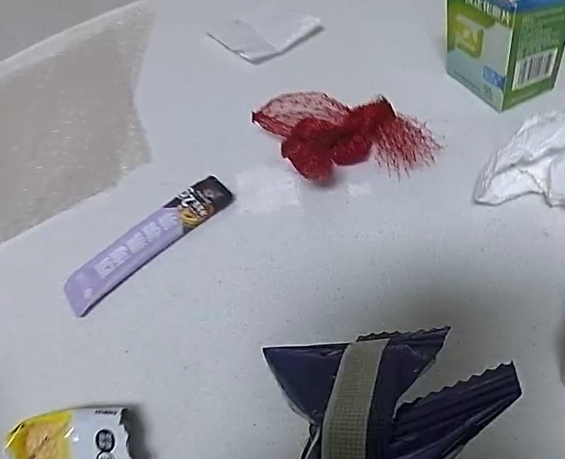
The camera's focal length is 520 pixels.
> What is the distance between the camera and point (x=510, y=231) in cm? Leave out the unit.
23.4
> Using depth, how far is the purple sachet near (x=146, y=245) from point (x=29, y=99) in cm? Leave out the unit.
24.8
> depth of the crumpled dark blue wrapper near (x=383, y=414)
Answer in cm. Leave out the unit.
9.2
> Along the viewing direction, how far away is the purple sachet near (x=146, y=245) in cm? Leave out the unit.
27.2
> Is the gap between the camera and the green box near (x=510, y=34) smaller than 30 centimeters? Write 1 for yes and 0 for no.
1
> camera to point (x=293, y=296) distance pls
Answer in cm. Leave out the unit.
23.9
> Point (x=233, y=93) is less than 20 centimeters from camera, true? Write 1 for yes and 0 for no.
0
